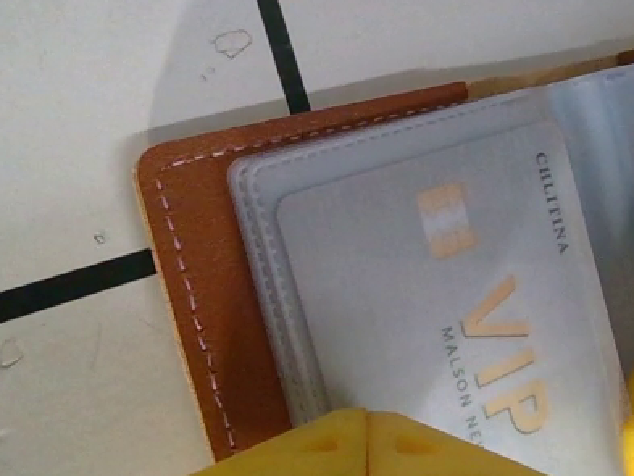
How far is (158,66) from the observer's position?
3.87 inches

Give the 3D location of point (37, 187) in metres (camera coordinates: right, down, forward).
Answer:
(-0.039, -0.007, 0.090)

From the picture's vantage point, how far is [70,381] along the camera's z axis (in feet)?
0.296

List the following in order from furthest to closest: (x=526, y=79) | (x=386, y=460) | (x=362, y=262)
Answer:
1. (x=526, y=79)
2. (x=362, y=262)
3. (x=386, y=460)

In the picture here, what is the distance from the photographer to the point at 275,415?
0.315 feet

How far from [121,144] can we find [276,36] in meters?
0.032

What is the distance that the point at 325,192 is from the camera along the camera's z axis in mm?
95

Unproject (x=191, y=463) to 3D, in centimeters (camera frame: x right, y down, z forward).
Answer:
(-1.8, 3.3, 9.6)

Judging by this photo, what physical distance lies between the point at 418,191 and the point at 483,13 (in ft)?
0.160

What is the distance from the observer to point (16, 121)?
90 millimetres

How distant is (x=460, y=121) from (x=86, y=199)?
59 mm

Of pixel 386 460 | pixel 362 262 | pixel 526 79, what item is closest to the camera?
pixel 386 460

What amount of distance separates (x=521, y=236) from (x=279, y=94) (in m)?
0.047

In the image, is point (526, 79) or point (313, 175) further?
point (526, 79)

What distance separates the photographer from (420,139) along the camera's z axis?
0.332 feet

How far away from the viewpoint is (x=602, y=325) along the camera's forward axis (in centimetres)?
11.2

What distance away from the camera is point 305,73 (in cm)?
10.8

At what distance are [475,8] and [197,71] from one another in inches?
2.33

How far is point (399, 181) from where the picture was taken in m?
0.099

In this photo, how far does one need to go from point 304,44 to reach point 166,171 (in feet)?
0.113

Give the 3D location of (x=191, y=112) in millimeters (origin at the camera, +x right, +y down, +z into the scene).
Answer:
(-19, -20, 100)

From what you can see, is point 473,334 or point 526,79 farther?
point 526,79

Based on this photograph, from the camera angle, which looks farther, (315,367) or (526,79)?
(526,79)
